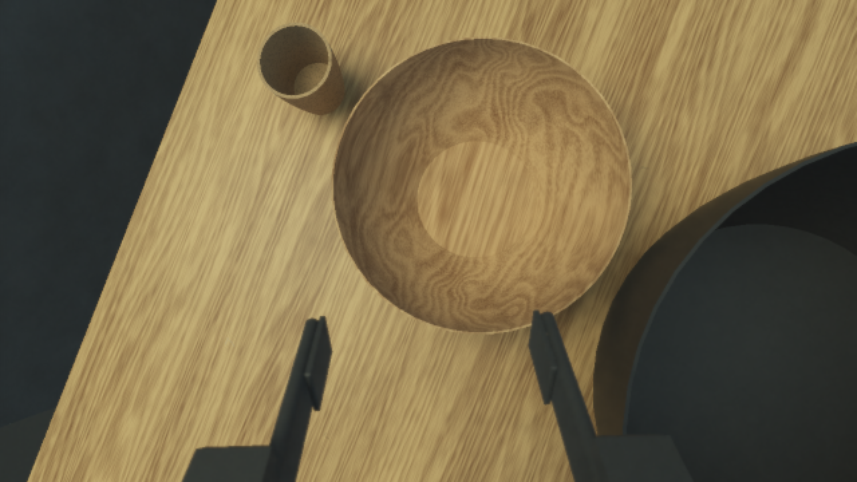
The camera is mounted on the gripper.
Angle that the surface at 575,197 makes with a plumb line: 38°
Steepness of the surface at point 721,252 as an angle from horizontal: 0°
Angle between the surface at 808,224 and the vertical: 27°
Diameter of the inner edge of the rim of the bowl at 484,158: 159 millimetres
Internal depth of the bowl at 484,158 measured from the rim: 64 millimetres
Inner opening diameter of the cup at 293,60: 43 millimetres
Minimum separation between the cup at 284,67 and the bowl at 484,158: 34 millimetres
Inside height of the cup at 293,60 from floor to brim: 43 millimetres
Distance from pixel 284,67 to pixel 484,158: 148 millimetres
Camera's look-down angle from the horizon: 85°
